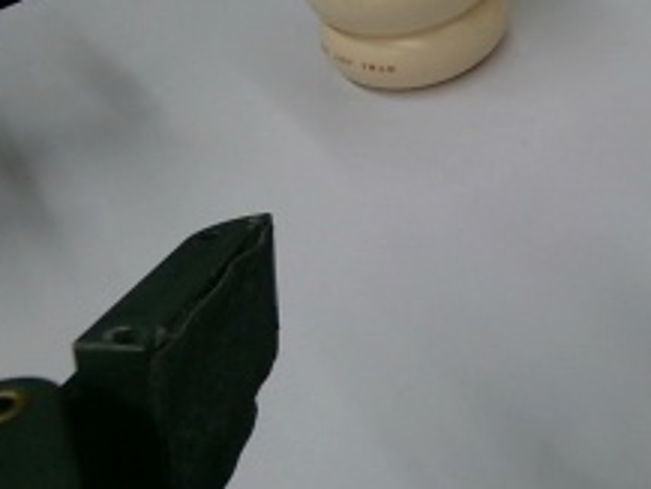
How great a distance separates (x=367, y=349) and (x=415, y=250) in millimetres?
47

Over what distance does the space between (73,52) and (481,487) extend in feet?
1.287

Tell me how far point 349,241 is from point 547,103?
117 millimetres

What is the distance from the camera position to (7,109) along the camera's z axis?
0.430m

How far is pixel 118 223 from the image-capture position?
1.083ft

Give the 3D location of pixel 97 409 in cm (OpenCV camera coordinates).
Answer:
(-2.2, 1.6, 7.2)

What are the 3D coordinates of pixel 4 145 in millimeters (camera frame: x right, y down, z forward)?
(-178, -57, 403)

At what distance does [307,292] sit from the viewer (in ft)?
0.877

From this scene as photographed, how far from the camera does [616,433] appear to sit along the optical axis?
19.3cm

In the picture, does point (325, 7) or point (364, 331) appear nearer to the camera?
point (364, 331)

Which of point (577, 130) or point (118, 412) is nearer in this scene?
point (118, 412)

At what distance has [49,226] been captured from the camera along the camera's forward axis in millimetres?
343

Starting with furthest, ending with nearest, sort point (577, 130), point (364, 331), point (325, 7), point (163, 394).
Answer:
point (325, 7)
point (577, 130)
point (364, 331)
point (163, 394)

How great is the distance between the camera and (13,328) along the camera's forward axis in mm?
304

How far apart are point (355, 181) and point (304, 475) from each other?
13.2cm

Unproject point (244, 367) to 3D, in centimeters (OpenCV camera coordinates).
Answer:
(-1.0, 1.6, 8.8)

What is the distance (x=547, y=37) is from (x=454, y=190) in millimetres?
119

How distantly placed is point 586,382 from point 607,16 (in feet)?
0.719

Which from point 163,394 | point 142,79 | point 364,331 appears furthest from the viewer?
point 142,79

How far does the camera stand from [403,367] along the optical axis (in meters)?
0.232

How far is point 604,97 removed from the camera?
288 millimetres

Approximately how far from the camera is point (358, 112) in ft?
1.087

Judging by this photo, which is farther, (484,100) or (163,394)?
(484,100)
